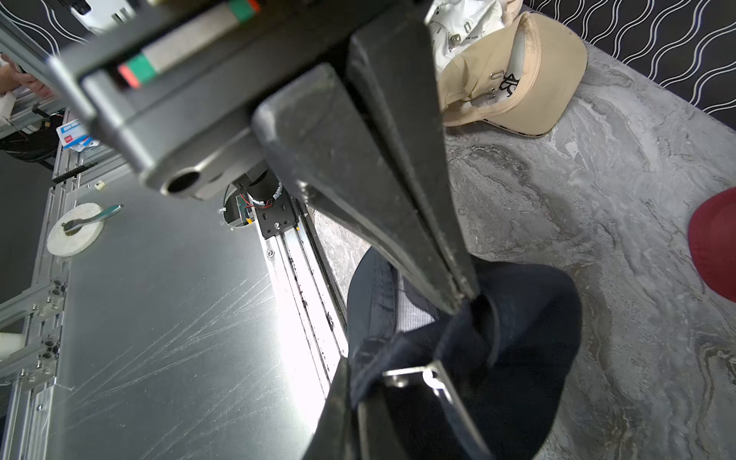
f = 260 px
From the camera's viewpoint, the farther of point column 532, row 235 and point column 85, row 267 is point column 85, row 267.
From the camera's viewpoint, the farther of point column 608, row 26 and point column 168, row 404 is point column 608, row 26.
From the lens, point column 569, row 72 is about 18.4in away.
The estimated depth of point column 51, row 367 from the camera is 17.8in.
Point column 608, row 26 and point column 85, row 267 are 47.5in apart.
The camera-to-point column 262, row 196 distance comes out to 19.9in.
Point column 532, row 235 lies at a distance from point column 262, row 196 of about 19.1in.
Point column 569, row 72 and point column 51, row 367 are 41.3in apart.
